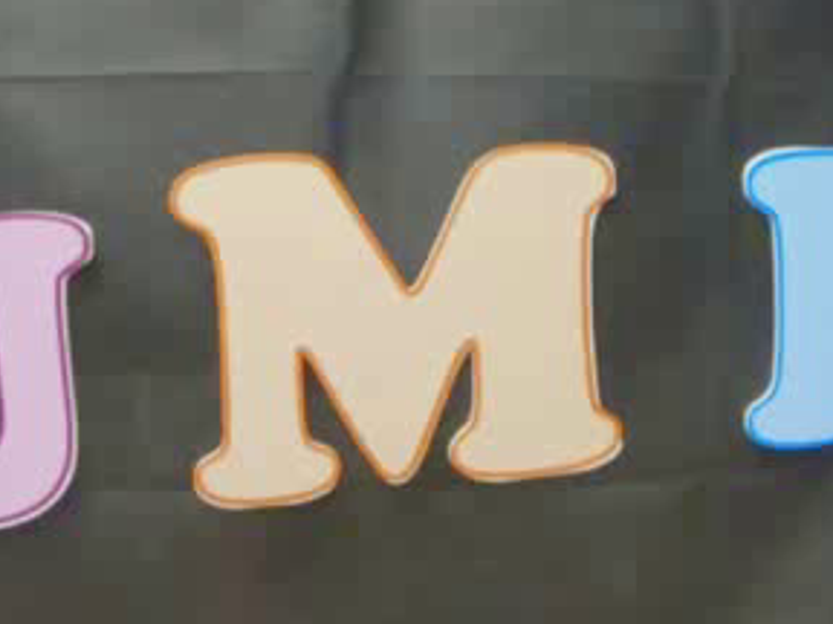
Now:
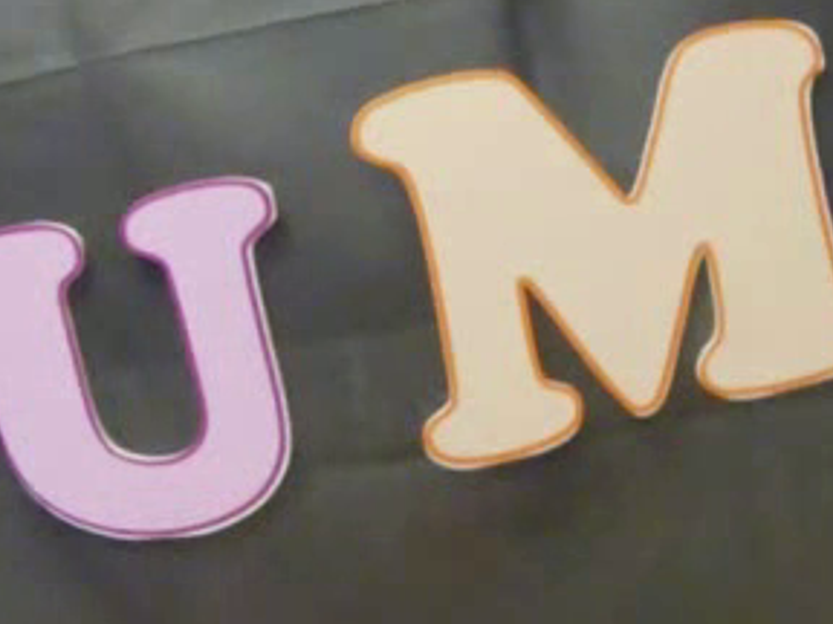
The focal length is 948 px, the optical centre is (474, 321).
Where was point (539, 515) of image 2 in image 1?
[290, 557]
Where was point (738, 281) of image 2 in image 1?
[499, 377]
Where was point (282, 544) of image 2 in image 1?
[55, 549]
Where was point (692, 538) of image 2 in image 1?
[415, 596]
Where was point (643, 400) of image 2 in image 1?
[396, 469]
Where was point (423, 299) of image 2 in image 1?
[211, 351]
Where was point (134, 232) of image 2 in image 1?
out of view
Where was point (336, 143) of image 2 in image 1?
[156, 197]
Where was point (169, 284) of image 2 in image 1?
out of view
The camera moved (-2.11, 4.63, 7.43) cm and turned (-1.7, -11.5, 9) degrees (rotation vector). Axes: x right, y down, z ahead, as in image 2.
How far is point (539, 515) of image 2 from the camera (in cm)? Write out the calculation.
Match in image 1: (290, 557)
Lens distortion: too large to triangulate
Depth ≈ 70.0 cm
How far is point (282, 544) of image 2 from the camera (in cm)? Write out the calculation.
Match in image 1: (55, 549)
Lens distortion: too large to triangulate
Depth ≈ 70.3 cm
